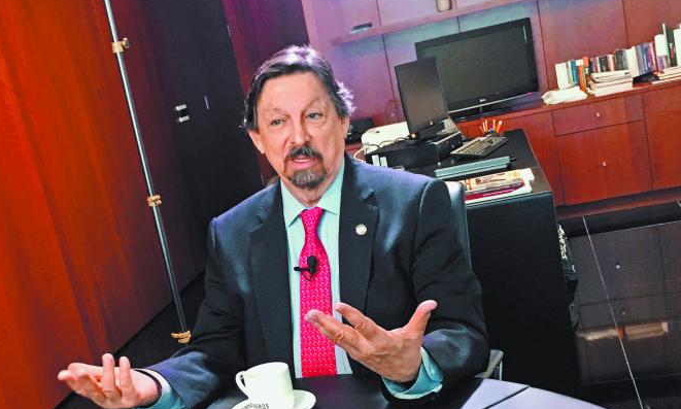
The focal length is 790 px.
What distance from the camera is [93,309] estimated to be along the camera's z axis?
4290 mm

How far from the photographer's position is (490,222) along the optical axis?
3.10 meters

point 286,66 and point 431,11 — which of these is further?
point 431,11

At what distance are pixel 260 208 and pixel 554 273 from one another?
161cm

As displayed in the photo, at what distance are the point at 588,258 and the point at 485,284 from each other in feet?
5.37

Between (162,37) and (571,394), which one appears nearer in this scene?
(571,394)

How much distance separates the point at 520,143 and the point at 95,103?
2.43 metres

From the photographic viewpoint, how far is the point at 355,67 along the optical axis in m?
5.99

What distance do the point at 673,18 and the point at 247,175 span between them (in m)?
3.60

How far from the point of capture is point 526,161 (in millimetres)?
3624

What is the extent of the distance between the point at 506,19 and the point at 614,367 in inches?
126

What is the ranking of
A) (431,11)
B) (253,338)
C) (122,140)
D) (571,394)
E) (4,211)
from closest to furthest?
(253,338)
(571,394)
(4,211)
(122,140)
(431,11)

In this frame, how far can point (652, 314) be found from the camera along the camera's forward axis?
11.8ft

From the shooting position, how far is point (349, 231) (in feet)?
5.88

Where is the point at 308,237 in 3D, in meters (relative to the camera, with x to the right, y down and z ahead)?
(-0.07, 0.08, 1.85)

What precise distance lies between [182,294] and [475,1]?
2.95 meters

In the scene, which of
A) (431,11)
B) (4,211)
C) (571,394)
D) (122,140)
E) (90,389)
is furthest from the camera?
(431,11)

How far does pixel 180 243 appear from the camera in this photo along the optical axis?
5.49 metres

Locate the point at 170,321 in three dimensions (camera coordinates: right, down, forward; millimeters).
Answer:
(-1052, 727, 4905)

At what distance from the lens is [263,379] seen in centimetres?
136

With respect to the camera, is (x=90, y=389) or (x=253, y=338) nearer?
(x=90, y=389)

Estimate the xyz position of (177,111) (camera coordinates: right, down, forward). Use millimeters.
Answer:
(-1151, -655, 5622)

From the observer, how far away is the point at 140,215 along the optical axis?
16.2ft
